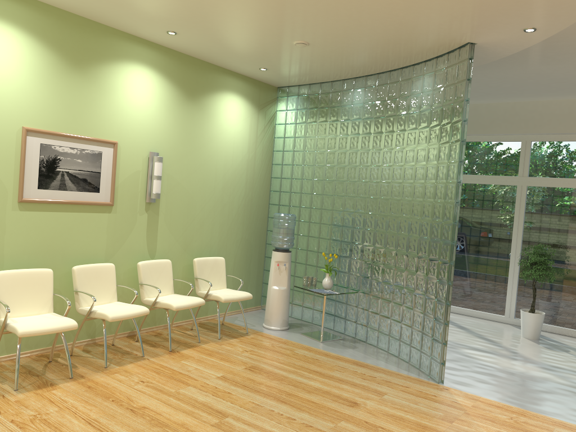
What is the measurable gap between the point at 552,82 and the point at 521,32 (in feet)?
8.31

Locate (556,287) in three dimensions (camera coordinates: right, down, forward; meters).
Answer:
(4.06, 1.09, 7.55)

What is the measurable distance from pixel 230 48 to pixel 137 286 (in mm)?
2922

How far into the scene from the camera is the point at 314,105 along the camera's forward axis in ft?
23.0

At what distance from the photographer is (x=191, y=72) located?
6.12m

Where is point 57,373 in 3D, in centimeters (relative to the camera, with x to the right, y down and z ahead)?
(-205, 140, 443)

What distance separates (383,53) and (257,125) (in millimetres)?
2364

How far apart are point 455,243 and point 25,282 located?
4058mm

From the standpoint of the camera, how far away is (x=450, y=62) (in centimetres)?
514

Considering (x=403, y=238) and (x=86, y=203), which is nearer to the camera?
(x=86, y=203)

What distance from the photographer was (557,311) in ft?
24.7

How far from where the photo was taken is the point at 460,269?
842 cm

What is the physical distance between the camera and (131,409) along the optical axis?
3847mm

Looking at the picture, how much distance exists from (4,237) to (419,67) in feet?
15.1

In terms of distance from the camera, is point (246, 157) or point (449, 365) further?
point (246, 157)

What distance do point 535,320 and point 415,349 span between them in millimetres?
2632

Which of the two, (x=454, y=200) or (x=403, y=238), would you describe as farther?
(x=403, y=238)

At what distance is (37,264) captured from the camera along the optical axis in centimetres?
481

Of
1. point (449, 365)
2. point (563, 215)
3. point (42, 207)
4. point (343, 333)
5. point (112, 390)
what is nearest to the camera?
point (112, 390)

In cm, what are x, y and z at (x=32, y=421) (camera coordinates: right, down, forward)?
(-180, 145, 353)

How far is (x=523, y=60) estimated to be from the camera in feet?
18.7

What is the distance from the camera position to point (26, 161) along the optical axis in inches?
183

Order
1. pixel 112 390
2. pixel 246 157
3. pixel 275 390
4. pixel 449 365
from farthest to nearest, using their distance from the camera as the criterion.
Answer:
pixel 246 157
pixel 449 365
pixel 275 390
pixel 112 390
